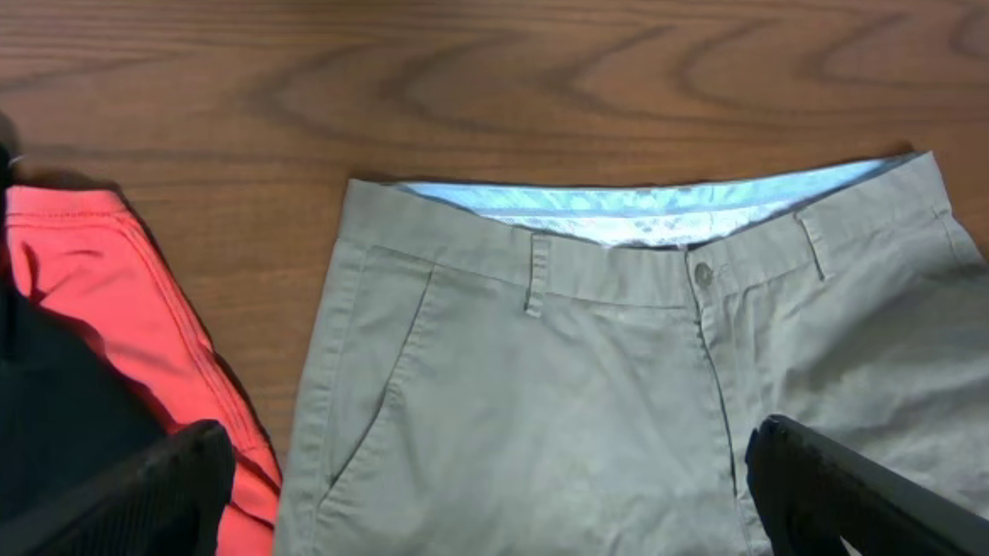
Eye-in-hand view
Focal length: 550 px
the shorts at pixel (x=624, y=404) distance along gripper axis (inches) = 7.9
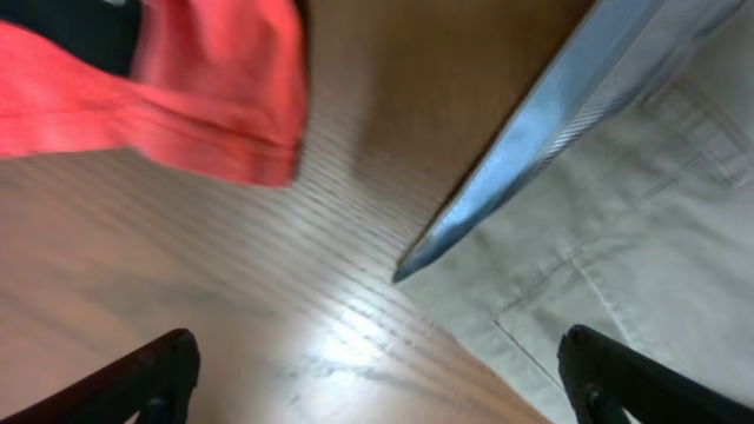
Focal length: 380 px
the khaki cloth at pixel (x=637, y=236) distance along gripper axis (inches) = 2.7
